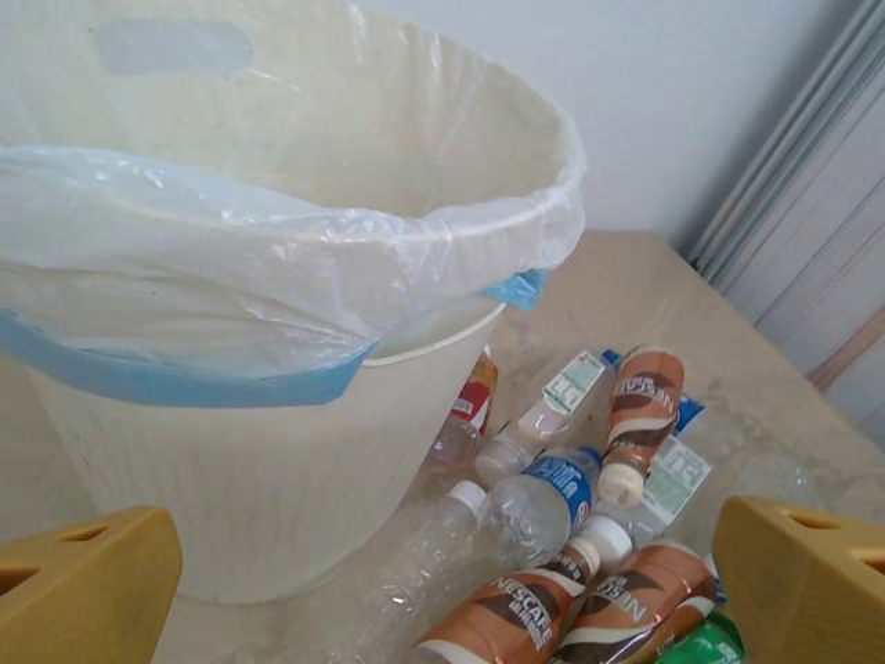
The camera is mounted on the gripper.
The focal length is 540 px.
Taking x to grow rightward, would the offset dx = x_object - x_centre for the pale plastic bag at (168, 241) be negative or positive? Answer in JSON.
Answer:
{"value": "negative"}
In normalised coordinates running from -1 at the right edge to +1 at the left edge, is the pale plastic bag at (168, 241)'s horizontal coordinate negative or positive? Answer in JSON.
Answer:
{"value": "positive"}
